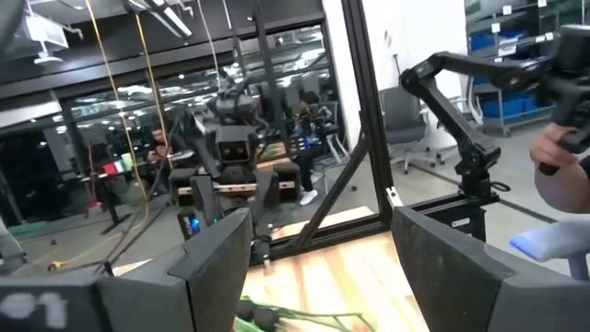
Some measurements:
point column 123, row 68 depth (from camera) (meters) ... 3.961
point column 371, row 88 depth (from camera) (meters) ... 0.654
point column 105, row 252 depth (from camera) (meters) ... 3.081
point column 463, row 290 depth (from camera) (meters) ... 0.069
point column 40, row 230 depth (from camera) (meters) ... 4.180
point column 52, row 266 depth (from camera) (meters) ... 3.014
